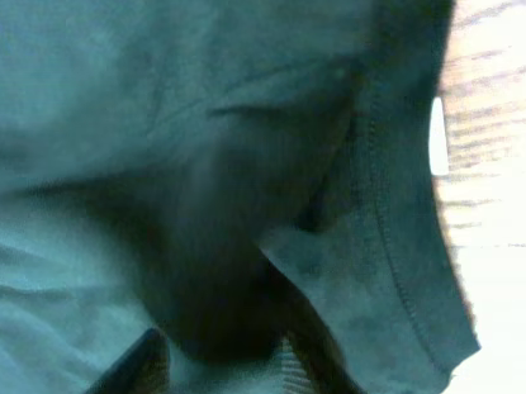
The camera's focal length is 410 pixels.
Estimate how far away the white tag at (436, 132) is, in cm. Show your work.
True span ≈ 2.6 cm
Edges: (434, 99), (440, 175)
Span in pixels = √((440 - 434)² + (175 - 99)²) = 76 px
Depth = focal length × true span / span in pixels = 410 × 2.6 / 76 = 14.0 cm
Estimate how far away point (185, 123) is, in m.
0.154
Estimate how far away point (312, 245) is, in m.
0.159
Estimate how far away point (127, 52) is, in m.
0.148
